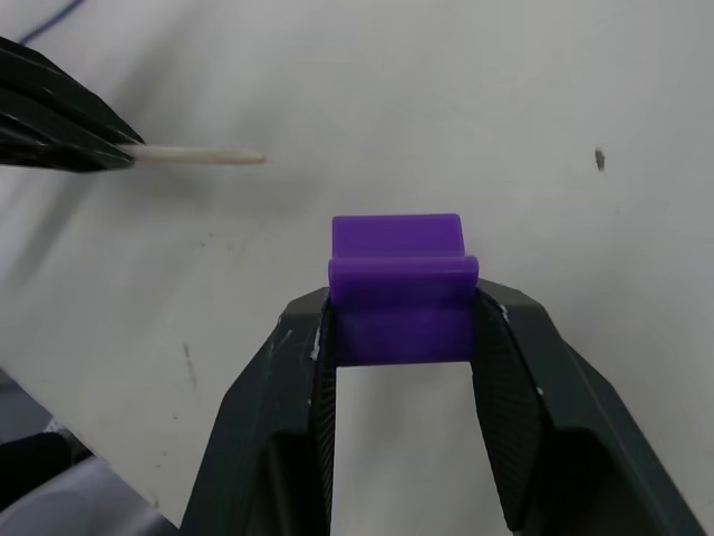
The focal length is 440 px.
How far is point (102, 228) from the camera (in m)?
0.201
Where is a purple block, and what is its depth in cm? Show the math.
Position in the image: (398, 288)
Edge pixels: (329, 291), (476, 288)
Size in pixels = sqrt((476 - 329)**2 + (291 - 288)**2) = 147 px
Physical size ~ 2.8 cm
Distance from the camera = focal length * physical size / size in pixels = 440 * 2.8 / 147 = 8.4 cm
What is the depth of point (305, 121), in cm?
19.1
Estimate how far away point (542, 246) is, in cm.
14.1
